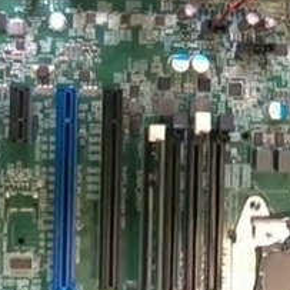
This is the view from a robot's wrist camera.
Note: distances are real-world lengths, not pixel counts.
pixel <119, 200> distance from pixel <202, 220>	1.6 inches.
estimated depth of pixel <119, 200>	10.0 inches.
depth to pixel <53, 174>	10.1 inches.
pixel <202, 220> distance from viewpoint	10.4 inches.
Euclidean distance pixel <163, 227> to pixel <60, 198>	1.9 inches.
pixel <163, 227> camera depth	10.3 inches.
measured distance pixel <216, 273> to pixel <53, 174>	3.4 inches.
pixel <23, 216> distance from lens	10.1 inches.
